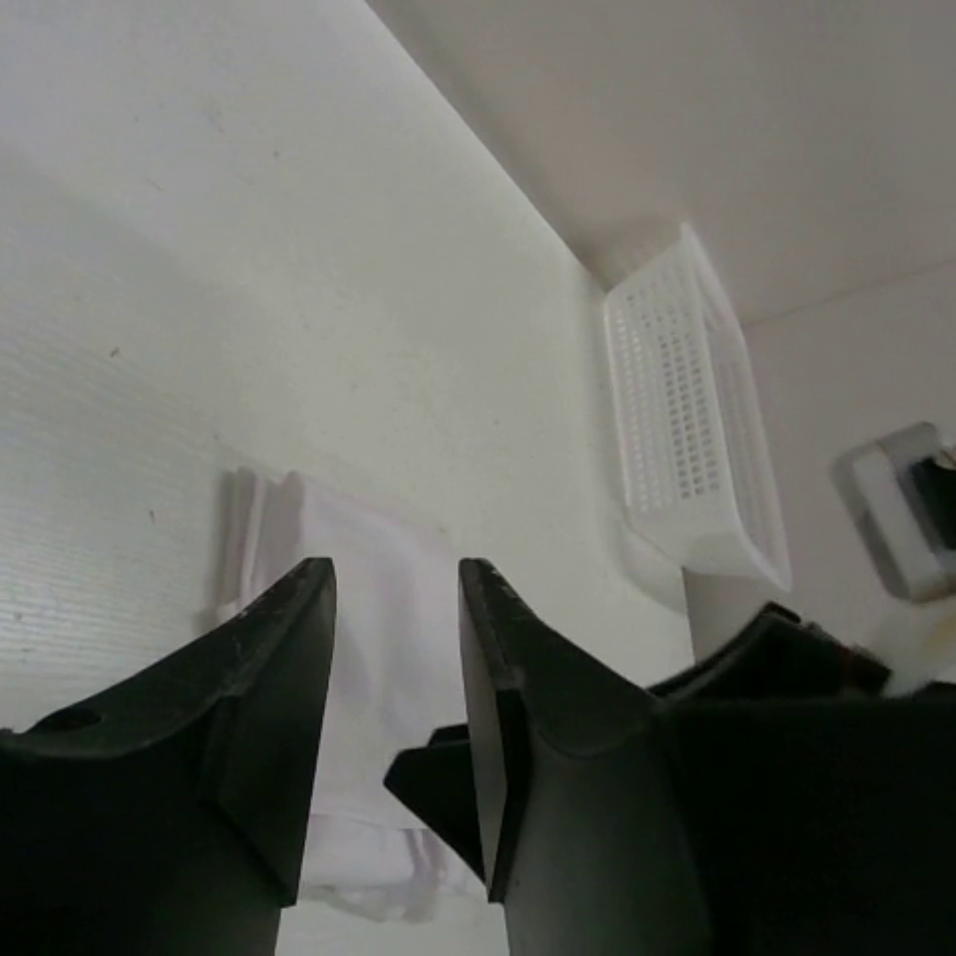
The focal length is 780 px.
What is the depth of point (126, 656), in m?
0.270
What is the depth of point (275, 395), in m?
0.366
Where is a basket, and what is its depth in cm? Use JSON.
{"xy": [700, 486], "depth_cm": 68.2}
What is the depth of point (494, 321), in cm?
59.2
